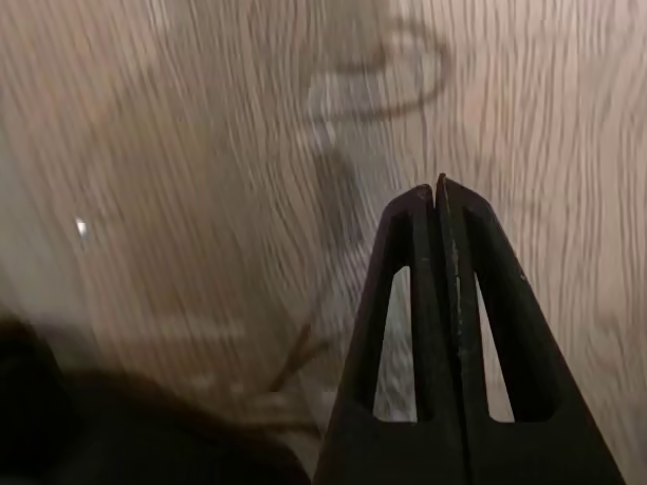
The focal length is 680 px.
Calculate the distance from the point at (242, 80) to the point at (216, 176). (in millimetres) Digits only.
71
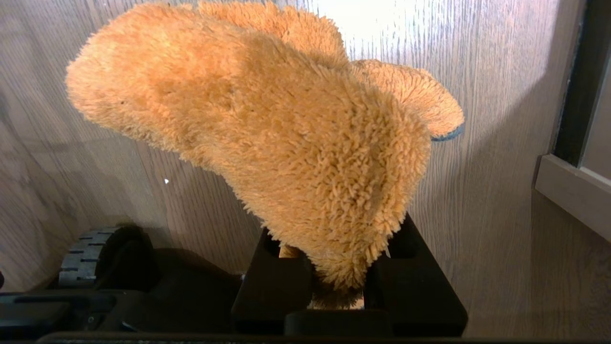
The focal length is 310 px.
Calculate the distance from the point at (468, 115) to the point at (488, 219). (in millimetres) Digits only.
196
